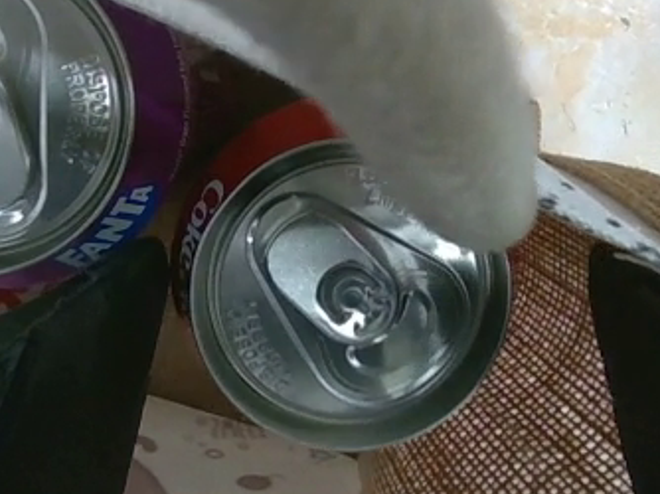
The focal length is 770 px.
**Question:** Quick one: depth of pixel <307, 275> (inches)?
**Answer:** About 5.4 in

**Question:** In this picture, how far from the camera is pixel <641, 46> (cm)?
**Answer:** About 23.4 cm

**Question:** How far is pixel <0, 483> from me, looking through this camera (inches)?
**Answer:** About 3.5 in

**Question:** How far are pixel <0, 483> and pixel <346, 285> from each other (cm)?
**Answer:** About 6.4 cm

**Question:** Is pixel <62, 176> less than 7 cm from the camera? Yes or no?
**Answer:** No

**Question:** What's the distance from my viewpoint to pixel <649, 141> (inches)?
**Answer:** About 9.5 in

